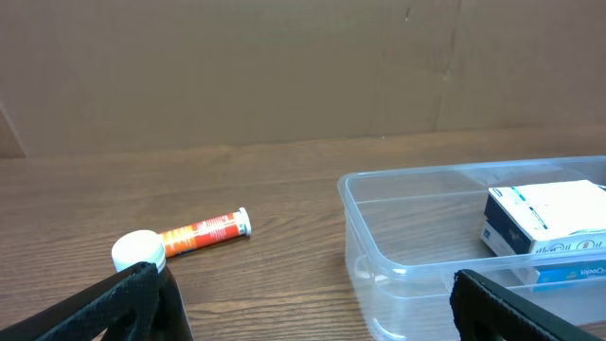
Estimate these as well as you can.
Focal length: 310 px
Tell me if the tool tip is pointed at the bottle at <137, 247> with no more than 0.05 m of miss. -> No.
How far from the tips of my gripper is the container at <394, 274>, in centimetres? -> 12.3 cm.
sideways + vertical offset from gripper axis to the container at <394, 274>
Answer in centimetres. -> Right 5.9 cm / down 7.4 cm.
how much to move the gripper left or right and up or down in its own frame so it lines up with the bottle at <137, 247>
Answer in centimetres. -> Left 10.6 cm / down 5.8 cm.
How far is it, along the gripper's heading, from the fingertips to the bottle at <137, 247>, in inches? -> 3.3 in.
